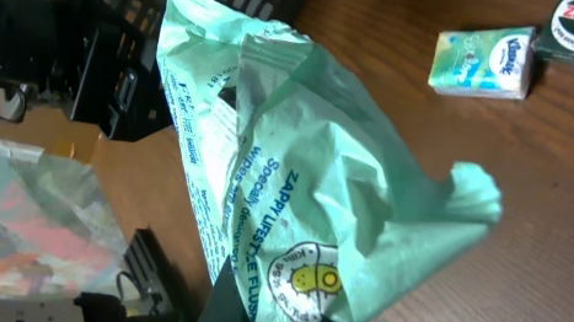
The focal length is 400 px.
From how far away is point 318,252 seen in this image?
7.1cm

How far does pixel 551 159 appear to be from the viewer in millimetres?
311

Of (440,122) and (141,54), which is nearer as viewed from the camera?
(141,54)

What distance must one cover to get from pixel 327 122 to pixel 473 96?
12.67 inches

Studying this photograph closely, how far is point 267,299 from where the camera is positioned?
68 millimetres

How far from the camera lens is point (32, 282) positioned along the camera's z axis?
40.18 inches

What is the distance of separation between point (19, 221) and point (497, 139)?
1017mm

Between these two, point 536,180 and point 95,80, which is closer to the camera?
point 95,80

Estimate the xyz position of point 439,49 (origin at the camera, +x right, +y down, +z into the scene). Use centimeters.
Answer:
(13.5, -9.9, 35.6)

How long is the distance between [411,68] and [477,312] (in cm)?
22.7

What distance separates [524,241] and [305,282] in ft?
0.99

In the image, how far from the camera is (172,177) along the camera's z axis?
2.172ft

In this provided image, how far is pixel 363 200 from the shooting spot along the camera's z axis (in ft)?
0.24

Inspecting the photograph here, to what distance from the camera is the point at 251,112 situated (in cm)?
8.2

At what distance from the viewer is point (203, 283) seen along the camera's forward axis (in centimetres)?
55.2

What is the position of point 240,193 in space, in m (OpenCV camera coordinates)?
(-0.009, 0.006, 0.076)

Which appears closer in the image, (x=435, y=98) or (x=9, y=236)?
(x=435, y=98)
